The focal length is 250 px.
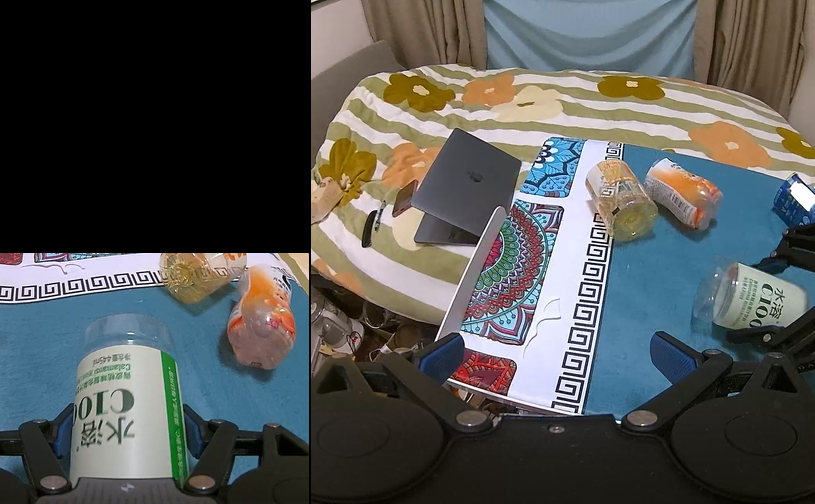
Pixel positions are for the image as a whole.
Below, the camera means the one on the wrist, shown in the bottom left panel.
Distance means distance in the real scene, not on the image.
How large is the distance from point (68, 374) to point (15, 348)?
2.23 inches

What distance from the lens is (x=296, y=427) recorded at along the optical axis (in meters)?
0.195

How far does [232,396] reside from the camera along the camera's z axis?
7.97 inches

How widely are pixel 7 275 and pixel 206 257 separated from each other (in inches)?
8.36

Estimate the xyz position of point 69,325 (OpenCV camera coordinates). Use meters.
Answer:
(-0.077, -0.047, 0.215)

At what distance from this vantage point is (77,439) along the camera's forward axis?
4.21 inches

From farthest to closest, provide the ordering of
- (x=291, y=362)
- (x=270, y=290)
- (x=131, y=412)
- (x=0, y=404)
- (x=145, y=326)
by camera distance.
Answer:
(x=291, y=362)
(x=270, y=290)
(x=0, y=404)
(x=145, y=326)
(x=131, y=412)

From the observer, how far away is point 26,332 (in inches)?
8.01

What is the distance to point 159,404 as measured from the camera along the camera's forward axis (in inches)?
4.35

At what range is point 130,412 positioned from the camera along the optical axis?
0.105 meters

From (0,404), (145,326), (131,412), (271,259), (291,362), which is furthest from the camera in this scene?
(271,259)

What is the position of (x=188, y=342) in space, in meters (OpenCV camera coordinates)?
(0.031, -0.032, 0.224)

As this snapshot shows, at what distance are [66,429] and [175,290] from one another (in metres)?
0.181

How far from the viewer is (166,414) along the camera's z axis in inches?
4.34

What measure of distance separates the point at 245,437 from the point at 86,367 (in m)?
0.080

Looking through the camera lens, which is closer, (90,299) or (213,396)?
(213,396)

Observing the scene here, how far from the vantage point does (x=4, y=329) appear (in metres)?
0.199

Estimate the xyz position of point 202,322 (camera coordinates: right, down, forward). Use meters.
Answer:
(0.047, -0.053, 0.237)

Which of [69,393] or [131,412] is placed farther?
[69,393]

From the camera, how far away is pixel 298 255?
2.355ft

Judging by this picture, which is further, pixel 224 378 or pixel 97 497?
pixel 224 378

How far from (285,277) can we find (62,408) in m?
0.230

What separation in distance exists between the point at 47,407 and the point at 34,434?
10.0 cm
